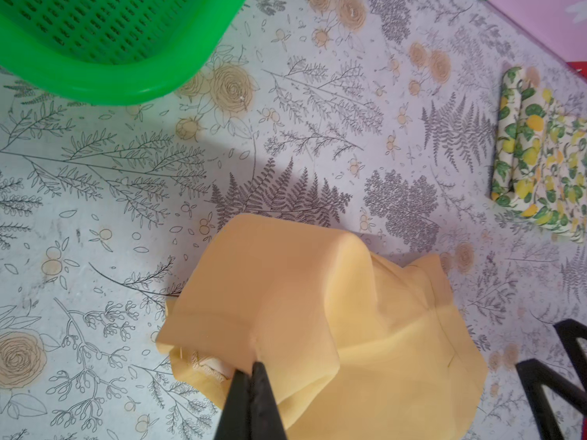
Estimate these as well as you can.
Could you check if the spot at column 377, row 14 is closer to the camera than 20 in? yep
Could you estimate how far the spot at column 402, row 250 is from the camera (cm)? 33.4 cm
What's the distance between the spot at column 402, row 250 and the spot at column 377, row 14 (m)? 0.253 m
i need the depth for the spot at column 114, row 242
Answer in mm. 186 mm
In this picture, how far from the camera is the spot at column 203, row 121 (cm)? 22.0 cm
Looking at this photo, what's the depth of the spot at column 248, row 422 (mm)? 65 mm
